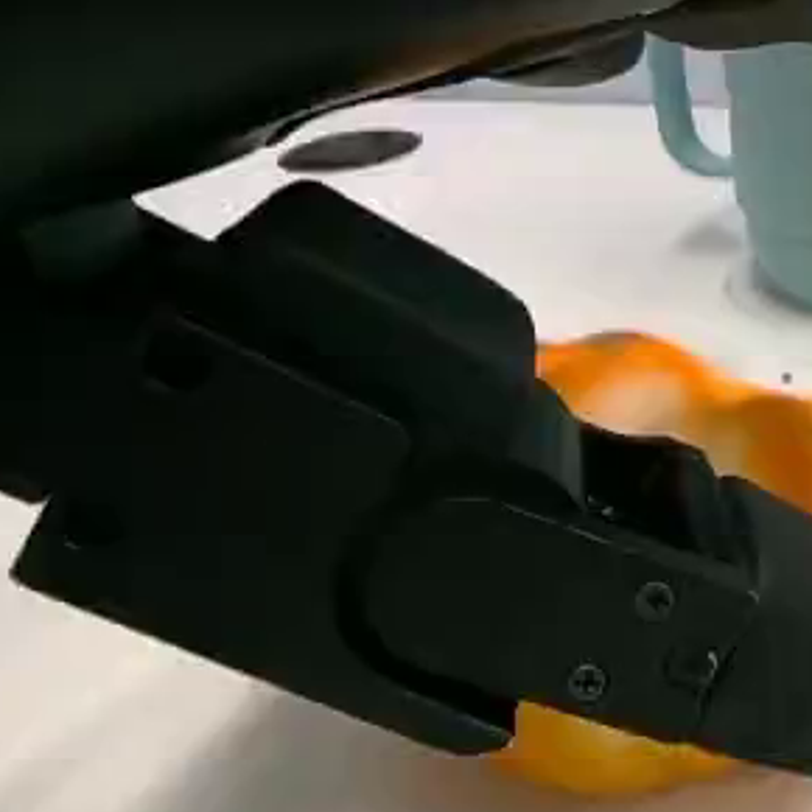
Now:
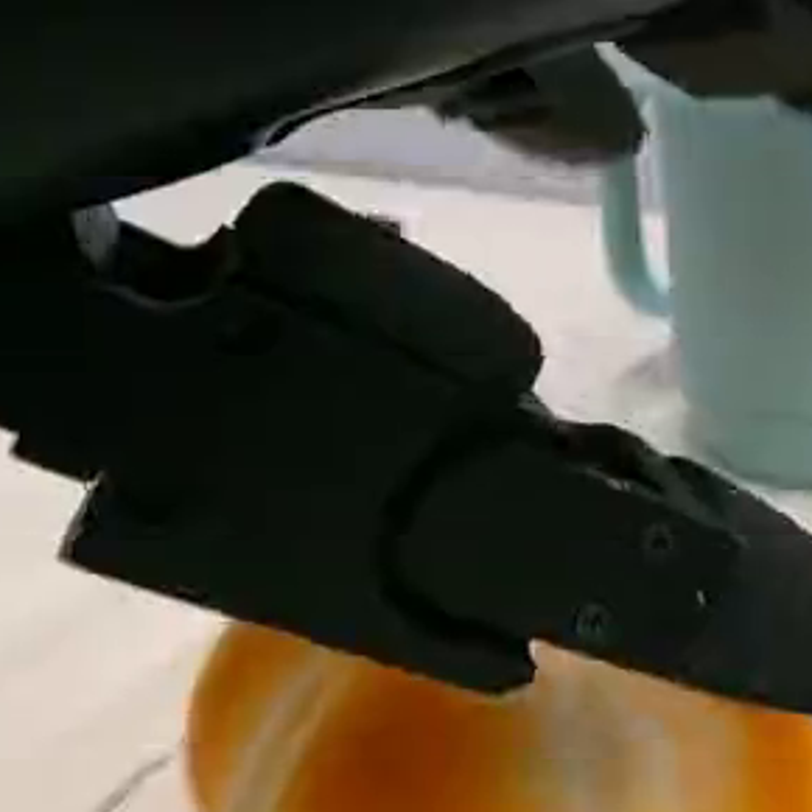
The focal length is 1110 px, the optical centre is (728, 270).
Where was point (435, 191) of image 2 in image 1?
[451, 99]
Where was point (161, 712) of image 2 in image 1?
hidden
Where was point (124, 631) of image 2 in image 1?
hidden
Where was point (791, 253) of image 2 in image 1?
out of view
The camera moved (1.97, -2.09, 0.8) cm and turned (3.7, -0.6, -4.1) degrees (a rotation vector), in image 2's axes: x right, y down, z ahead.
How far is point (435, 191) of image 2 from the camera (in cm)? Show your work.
Same point in image 1: (451, 99)
Lens distortion: small
Without the rotation = (451, 99) rotated by (-3.7, 0.6, 4.1) degrees = (476, 153)
Parallax in x = 476 - 435 = 41 px
Pixels from centre = 476 - 728 = -252 px
Depth = (focal length * move right - pixels from centre * move ahead) / parallax = (1110 * 1.97 - (-252) * 0.8) / 41 = (2186.7 - (-201.6)) / 41 = 2388.3 / 41 = 58.3 cm
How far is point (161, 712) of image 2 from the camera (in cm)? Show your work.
Same point in image 1: hidden, so can't triangulate
Estimated depth ~ 20.6 cm
